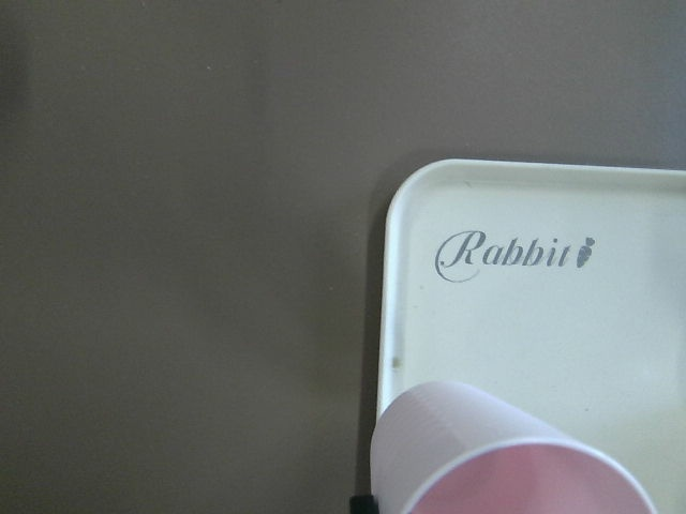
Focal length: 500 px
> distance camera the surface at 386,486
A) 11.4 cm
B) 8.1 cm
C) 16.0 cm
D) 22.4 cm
C)
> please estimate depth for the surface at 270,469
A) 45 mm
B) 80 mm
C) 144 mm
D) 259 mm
D)
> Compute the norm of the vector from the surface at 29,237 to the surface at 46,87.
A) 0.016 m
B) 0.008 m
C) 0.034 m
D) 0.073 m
D)
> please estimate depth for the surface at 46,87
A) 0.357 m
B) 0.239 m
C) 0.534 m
B)
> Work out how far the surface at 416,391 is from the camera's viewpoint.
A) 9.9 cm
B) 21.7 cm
B)
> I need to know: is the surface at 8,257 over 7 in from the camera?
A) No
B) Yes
B)
